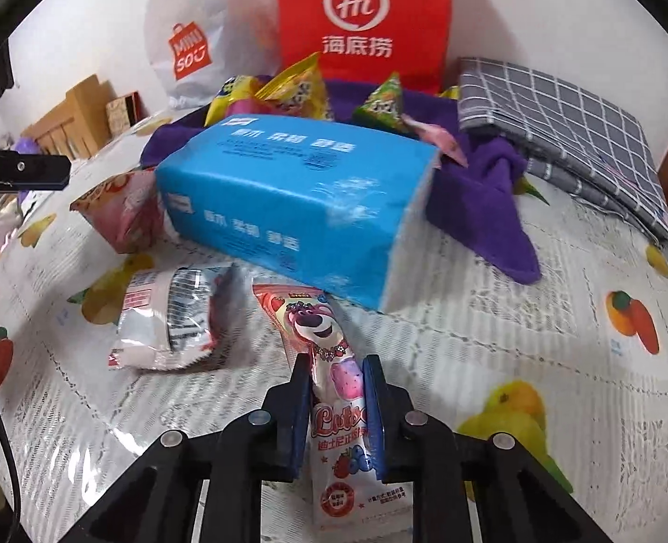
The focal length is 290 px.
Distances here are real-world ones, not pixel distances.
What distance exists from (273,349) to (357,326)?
1.67 inches

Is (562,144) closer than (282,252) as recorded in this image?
No

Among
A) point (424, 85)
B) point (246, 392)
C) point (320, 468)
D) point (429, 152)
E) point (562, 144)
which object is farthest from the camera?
point (424, 85)

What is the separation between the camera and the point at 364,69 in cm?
31.4

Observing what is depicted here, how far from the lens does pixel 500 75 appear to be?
29.2 centimetres

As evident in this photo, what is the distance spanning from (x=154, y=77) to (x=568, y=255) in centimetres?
90.3

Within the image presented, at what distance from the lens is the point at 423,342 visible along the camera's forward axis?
0.134 m

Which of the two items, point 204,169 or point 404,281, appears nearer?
point 204,169

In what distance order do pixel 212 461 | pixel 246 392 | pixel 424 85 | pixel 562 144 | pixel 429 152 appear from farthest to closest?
1. pixel 424 85
2. pixel 562 144
3. pixel 429 152
4. pixel 246 392
5. pixel 212 461

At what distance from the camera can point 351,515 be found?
0.068m

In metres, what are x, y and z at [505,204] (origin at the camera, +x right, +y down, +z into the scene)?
(0.105, -0.043, 0.153)

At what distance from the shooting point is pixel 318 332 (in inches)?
4.65

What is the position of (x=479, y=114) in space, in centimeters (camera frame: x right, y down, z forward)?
(14.2, -15.8, 22.9)

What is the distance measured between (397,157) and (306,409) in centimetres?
11.8

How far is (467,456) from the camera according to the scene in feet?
0.195

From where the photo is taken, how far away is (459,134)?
0.859 ft

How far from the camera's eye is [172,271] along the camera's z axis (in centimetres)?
13.4

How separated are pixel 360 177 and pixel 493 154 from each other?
0.159 metres

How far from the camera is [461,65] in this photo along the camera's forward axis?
314mm

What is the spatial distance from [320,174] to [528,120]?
268 millimetres

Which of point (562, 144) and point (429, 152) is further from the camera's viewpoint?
point (562, 144)

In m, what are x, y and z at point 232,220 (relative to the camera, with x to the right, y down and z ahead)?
(-0.053, -0.027, 0.145)

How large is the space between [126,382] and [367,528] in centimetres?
13.1
